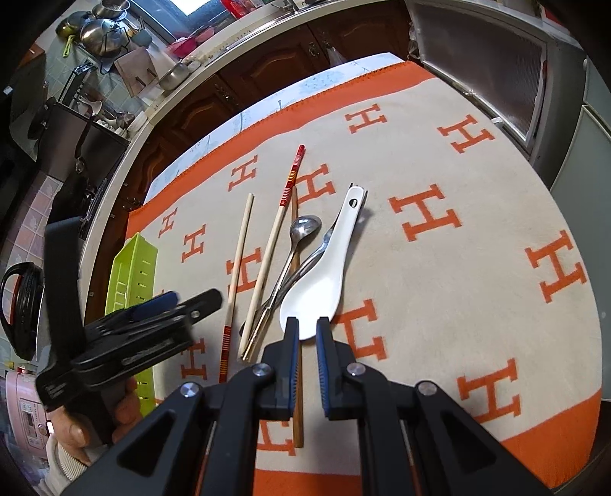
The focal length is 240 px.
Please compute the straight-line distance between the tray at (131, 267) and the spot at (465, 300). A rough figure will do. About 39 cm
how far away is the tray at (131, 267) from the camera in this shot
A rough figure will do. About 27 cm
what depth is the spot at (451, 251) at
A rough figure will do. About 15 cm
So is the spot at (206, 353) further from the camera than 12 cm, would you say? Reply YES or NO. YES
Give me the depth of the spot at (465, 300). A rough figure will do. About 13 cm
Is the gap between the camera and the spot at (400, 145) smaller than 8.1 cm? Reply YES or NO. NO
